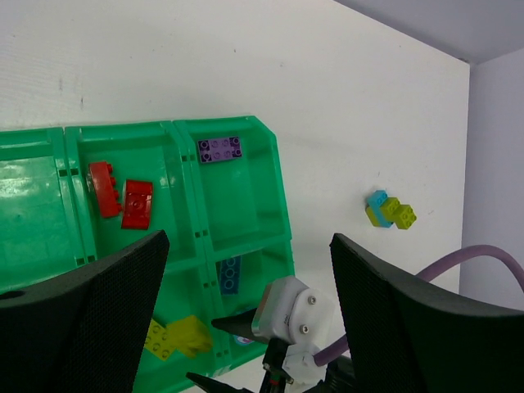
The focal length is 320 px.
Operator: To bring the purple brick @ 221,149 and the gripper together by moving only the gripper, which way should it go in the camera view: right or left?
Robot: left
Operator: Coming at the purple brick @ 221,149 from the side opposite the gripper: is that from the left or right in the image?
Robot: left
